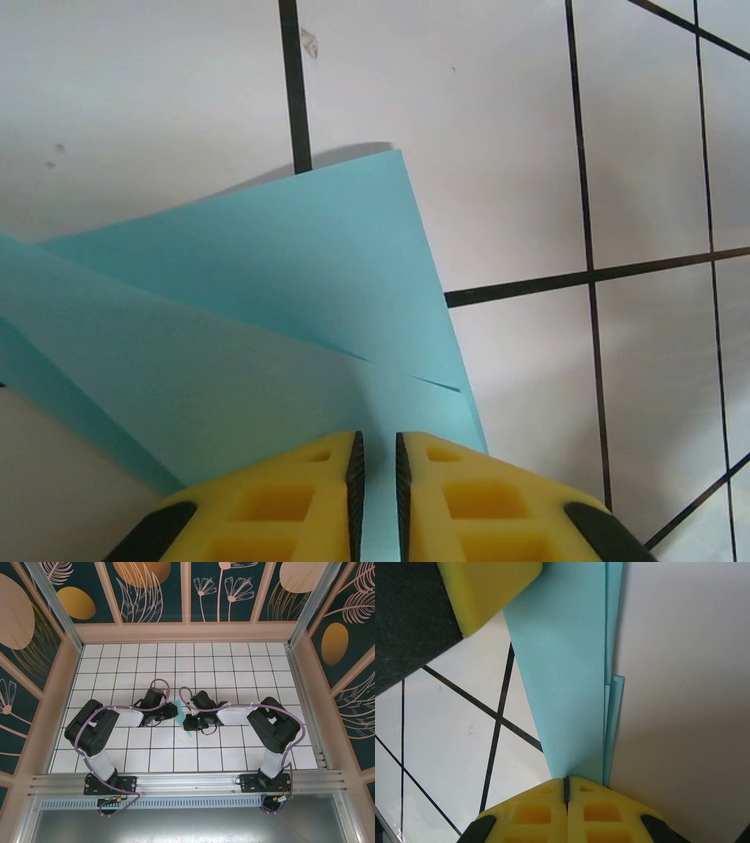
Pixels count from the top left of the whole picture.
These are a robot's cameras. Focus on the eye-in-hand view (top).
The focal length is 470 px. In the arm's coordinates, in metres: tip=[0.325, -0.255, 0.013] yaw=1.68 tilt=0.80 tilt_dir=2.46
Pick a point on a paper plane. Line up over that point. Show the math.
Paper plane: at (269, 304)
Where the gripper would land: (364, 446)
Offset right in the picture ≈ -0.022 m
Offset up in the picture ≈ 0.030 m
Picture right, in the arm's axes = (cos(yaw), sin(yaw)) = (cos(1.68), sin(1.68)) = (-0.109, 0.994)
Picture up, in the arm's axes = (-sin(yaw), cos(yaw)) = (-0.994, -0.109)
Move = offset right × picture right + offset up × picture up = -0.022 × (-0.109, 0.994) + 0.030 × (-0.994, -0.109) = (-0.027, -0.025) m
Goal = tip + move = (0.325, -0.255) + (-0.027, -0.025) = (0.298, -0.280) m
Distance to move = √((-0.027)² + (-0.025)²) = 0.037 m
Lined up already (within 0.02 m)? 0.037 ≥ 0.02, so no
